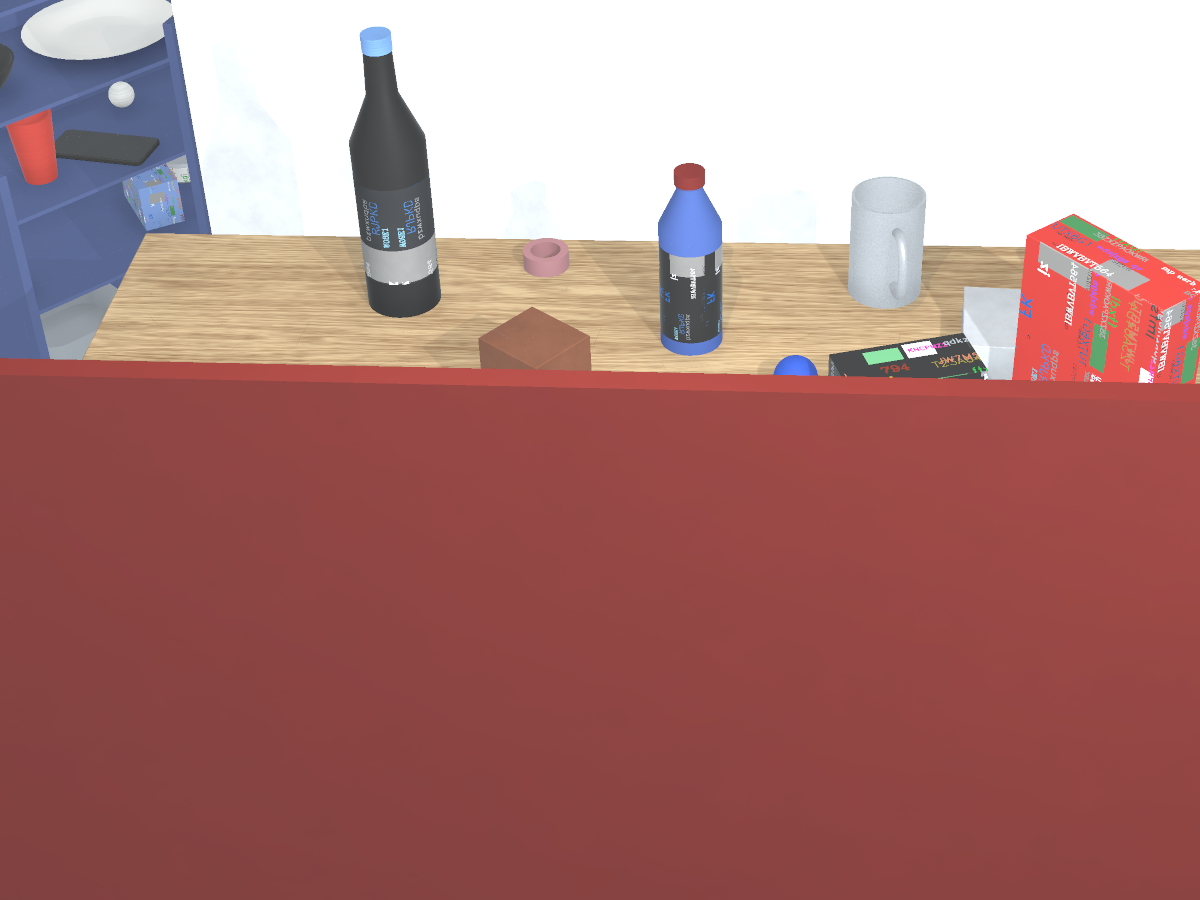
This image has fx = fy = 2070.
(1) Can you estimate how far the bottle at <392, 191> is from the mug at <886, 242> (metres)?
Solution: 0.49
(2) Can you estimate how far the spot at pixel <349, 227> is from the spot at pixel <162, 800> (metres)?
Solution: 1.05
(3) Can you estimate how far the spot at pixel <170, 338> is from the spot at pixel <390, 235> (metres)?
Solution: 0.25
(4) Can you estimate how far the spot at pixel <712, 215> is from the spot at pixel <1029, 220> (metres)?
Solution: 0.63
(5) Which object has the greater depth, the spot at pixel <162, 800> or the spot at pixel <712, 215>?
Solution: spot at pixel <712, 215>
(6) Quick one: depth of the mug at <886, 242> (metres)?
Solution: 2.06
